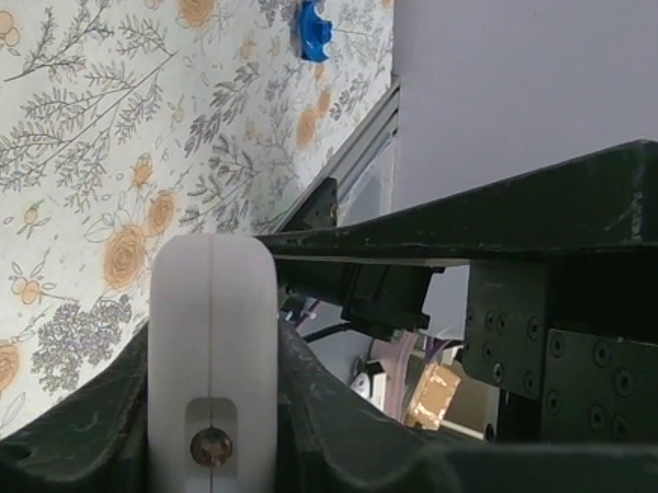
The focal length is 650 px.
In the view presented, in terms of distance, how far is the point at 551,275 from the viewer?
7.28 inches

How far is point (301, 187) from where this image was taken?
62.7cm

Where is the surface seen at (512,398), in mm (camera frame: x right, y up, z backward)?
(55, -46, -206)

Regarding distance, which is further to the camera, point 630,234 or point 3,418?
point 3,418

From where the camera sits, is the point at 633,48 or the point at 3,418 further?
the point at 633,48

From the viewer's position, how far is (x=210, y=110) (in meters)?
0.443

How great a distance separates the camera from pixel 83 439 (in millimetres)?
78

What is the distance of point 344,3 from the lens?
24.23 inches

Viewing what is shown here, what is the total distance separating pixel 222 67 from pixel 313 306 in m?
0.306

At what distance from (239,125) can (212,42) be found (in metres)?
0.077

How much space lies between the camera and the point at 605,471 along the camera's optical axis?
37 millimetres

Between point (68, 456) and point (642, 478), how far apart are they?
5.9cm

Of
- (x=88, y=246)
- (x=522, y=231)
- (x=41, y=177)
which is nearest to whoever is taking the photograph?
(x=522, y=231)

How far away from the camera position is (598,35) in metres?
0.714

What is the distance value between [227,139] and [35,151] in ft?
0.617

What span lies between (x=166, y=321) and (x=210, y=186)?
0.395 metres

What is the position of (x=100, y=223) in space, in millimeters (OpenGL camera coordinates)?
(-132, 13, -361)

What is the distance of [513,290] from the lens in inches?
7.89

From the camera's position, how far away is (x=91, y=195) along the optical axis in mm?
348

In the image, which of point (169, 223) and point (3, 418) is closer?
point (3, 418)

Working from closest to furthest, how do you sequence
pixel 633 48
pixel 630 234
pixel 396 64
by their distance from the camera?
pixel 630 234
pixel 633 48
pixel 396 64

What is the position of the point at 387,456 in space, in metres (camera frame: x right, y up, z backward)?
(0.007, -0.025, -0.078)
